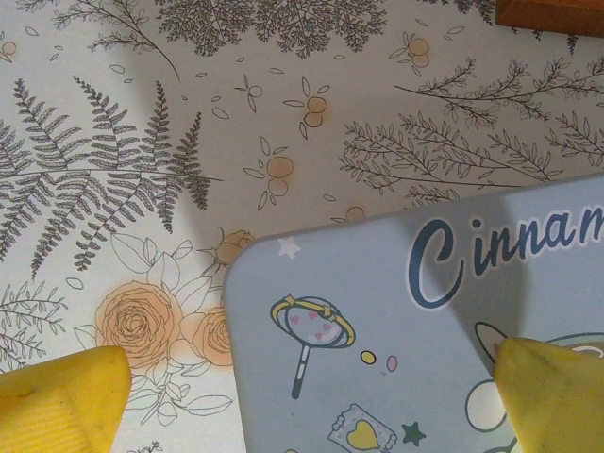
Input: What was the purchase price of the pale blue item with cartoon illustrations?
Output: The photograph cannot show that.
Input: how far is point (139, 416) from the pale blue cartoon-printed tin at pixel (396, 330) in real life
Output: ~13.3 centimeters
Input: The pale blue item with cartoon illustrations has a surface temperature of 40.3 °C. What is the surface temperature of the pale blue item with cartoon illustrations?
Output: 40.3 °C.
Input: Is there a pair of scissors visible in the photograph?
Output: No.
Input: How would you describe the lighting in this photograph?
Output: Somewhat dim, with soft shadows.
